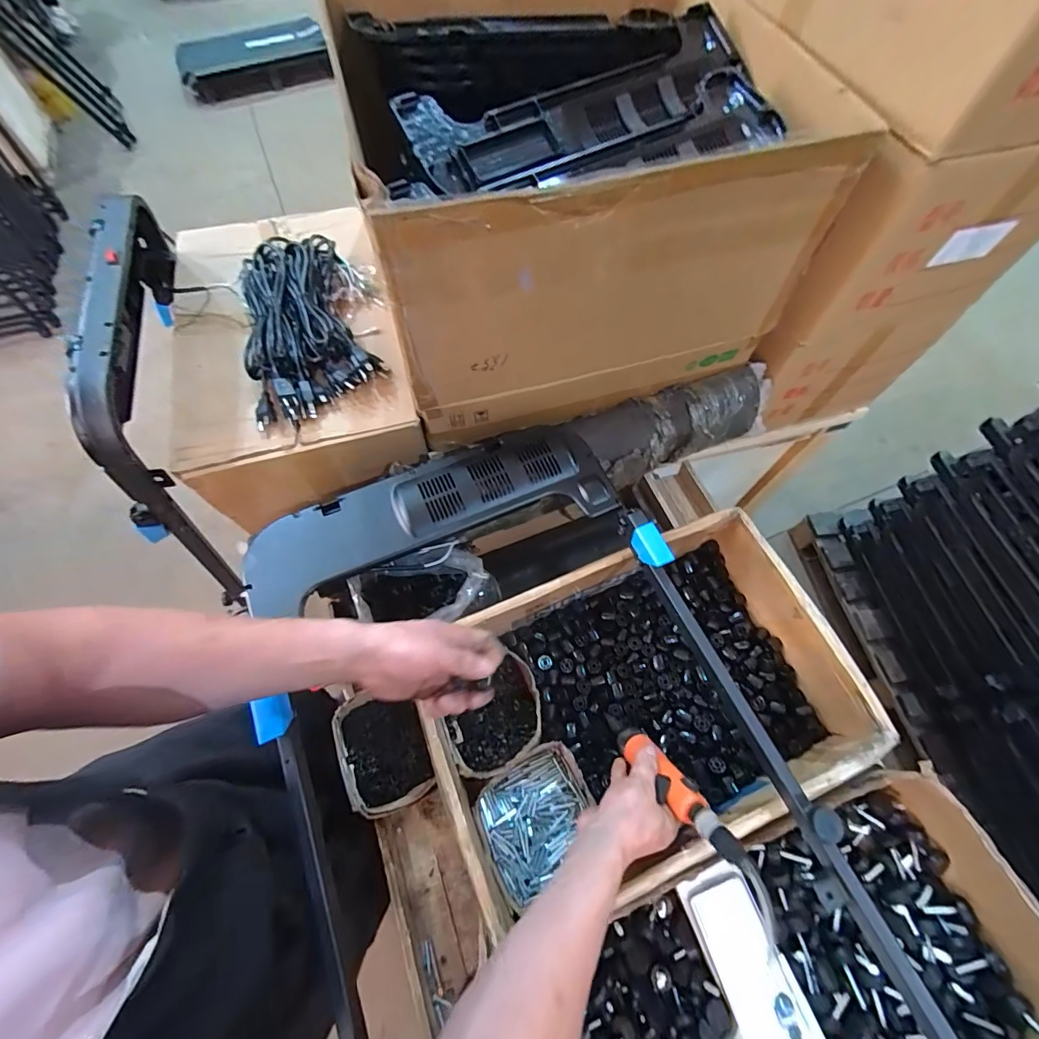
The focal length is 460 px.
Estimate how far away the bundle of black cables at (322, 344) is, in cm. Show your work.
Edge pixels: (297, 240), (297, 429)
Physical size: about 29.8 cm
Size in the image = 429 - 240 = 189 px
Depth = focal length * physical size / size in the image = 460 * 29.8 / 189 = 72.5 cm
